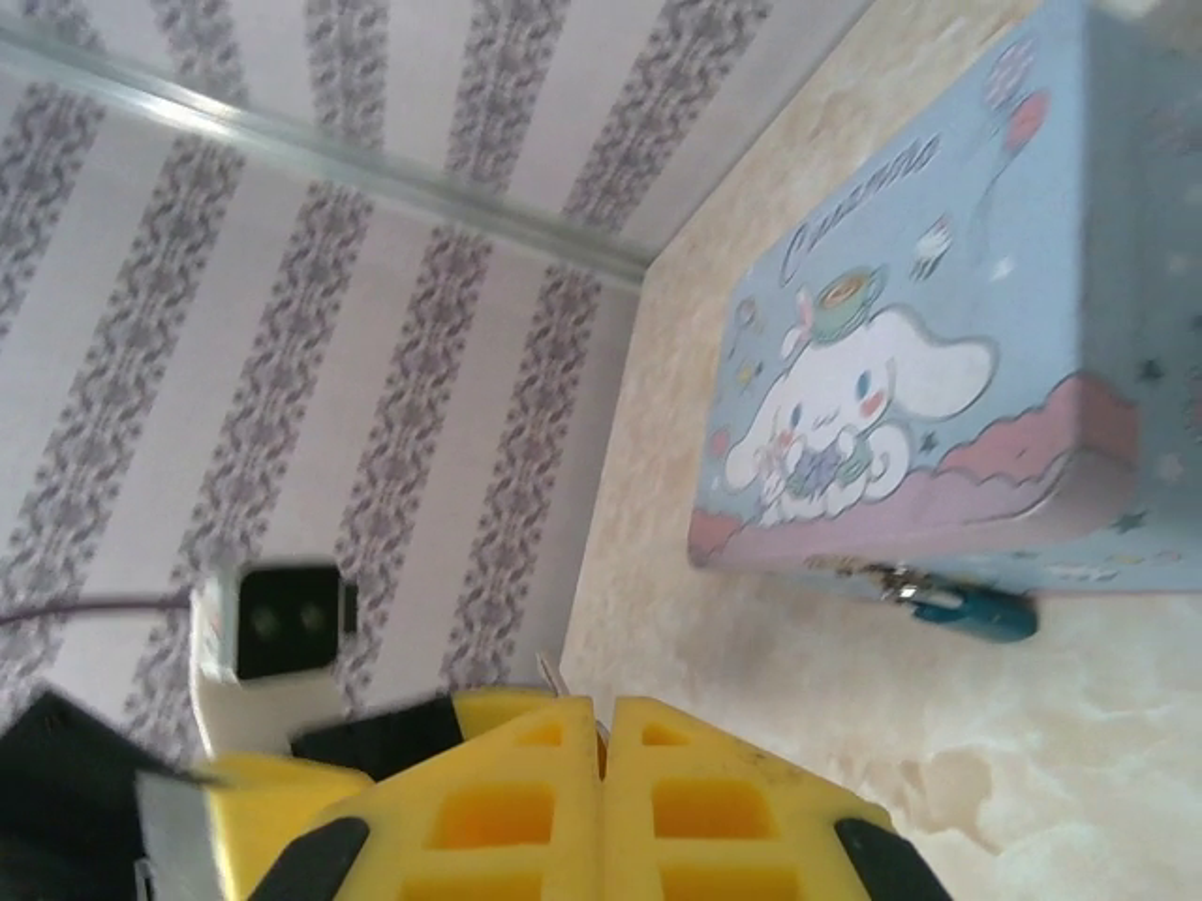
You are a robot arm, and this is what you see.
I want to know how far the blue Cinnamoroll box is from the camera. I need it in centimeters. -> 16.3 cm
